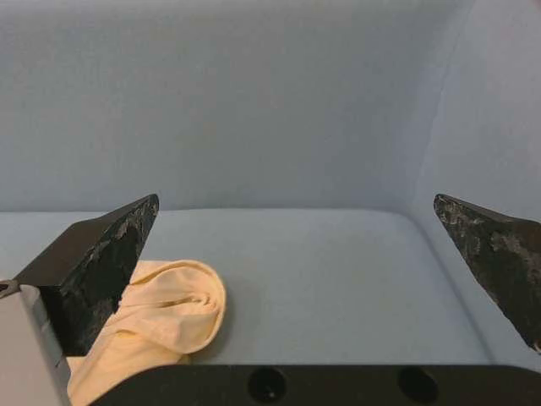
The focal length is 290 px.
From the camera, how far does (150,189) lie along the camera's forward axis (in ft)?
1.726

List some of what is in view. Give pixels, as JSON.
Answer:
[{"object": "garment", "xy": [161, 317]}]
